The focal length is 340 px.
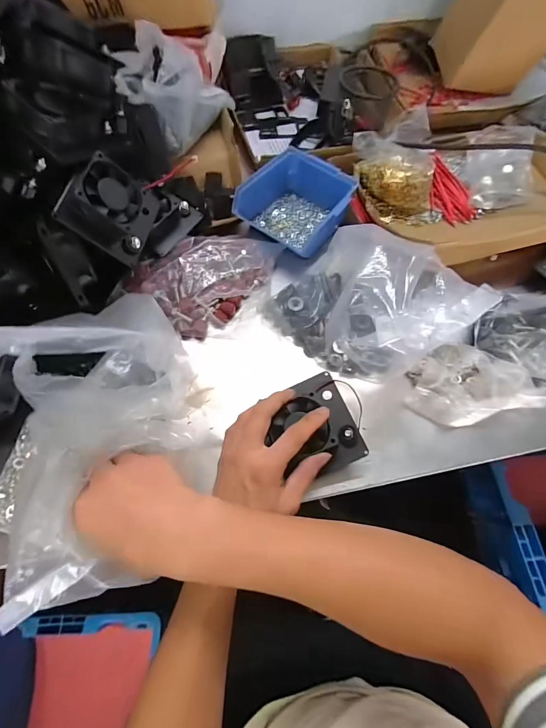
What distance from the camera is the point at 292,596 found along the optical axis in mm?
254

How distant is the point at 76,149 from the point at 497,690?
21.99 inches

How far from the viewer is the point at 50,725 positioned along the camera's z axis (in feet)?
2.715

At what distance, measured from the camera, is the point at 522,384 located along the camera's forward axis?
373 millimetres

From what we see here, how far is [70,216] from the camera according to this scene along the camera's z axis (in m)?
0.338

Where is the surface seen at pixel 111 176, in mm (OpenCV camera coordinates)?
(-168, -195, 349)

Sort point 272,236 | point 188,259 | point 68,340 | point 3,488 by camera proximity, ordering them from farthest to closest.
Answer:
point 272,236, point 188,259, point 3,488, point 68,340

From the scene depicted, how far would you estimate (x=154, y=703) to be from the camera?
262mm

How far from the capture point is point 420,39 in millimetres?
633

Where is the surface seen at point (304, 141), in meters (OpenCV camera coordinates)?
(0.055, -0.387, 0.582)

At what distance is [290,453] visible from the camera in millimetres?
302

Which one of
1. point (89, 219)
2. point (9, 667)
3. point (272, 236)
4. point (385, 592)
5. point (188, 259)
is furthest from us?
point (9, 667)

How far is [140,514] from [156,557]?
0.031 m

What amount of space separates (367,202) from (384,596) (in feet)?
1.635

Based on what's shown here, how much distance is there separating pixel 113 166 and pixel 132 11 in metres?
0.356

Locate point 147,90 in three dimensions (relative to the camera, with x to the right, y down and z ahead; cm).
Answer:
(-14.7, -31.9, 39.1)

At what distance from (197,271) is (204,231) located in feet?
0.330

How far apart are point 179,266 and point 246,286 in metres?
0.087

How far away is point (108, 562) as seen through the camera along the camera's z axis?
0.263m

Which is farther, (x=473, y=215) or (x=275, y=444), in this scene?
(x=473, y=215)

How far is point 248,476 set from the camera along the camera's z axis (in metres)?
0.291

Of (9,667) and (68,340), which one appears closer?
(68,340)

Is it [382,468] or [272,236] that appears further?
[272,236]
